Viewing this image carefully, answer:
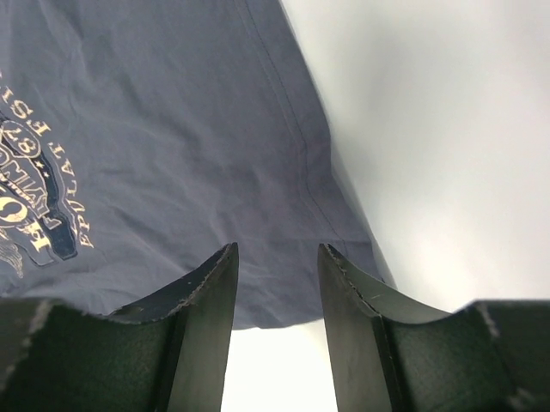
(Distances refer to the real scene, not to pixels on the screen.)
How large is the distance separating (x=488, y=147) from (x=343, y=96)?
0.071 meters

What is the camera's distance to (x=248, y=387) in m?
0.310

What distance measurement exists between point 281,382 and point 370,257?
15.9 cm

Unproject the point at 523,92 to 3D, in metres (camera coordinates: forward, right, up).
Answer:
(0.138, 0.102, 0.048)

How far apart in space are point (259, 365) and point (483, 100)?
0.837 feet

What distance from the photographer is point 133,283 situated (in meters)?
0.318

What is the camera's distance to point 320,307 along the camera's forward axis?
0.734 feet

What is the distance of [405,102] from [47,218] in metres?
0.363

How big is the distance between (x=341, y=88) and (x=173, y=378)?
149 mm

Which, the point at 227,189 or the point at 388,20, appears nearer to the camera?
the point at 388,20

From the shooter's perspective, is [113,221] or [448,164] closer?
[448,164]

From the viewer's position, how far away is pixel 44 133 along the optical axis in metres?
0.289

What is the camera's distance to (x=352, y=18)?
0.154 meters

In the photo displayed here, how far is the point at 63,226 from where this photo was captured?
0.341 meters

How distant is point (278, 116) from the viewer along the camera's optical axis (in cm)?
18.6

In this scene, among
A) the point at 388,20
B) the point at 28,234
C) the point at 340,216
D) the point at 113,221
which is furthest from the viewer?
the point at 28,234

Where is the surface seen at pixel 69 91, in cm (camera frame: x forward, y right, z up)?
(25.2, -15.9, 8.9)

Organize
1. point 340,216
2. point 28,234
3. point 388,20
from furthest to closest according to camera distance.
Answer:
1. point 28,234
2. point 340,216
3. point 388,20

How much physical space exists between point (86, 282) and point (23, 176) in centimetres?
12.5

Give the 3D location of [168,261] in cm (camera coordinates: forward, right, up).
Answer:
(27.8, -9.2, -4.4)

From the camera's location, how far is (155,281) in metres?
0.298

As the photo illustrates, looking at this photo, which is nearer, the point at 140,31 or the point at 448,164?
the point at 448,164

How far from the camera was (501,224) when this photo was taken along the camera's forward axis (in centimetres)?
16.1
